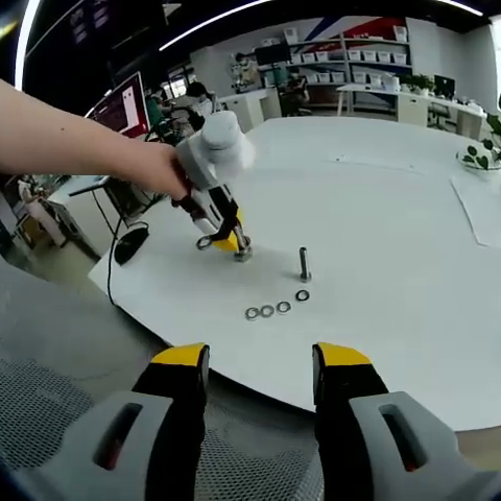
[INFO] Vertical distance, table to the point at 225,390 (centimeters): 0.0
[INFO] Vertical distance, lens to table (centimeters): 26.4
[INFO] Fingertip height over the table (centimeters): 13.6
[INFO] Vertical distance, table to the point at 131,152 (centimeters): 23.3
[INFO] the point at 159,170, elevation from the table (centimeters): 19.8
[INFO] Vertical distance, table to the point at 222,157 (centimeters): 19.3
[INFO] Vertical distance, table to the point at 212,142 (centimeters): 21.3
